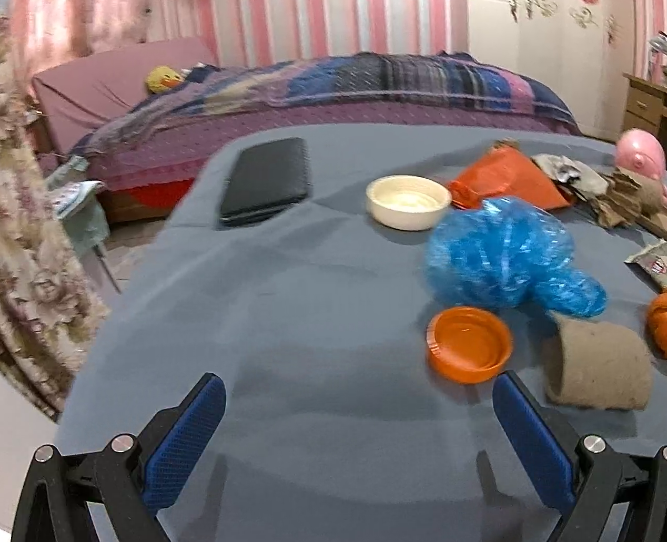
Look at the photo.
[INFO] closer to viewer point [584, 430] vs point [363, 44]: Point [584, 430].
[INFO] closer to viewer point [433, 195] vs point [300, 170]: Point [433, 195].
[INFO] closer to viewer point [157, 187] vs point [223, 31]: Point [157, 187].
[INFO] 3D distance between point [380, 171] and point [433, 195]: 6.3 cm.
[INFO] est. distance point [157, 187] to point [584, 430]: 149.7 cm.
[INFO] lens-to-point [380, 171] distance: 27.8 cm.
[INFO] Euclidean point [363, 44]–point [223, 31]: 132.5 cm.
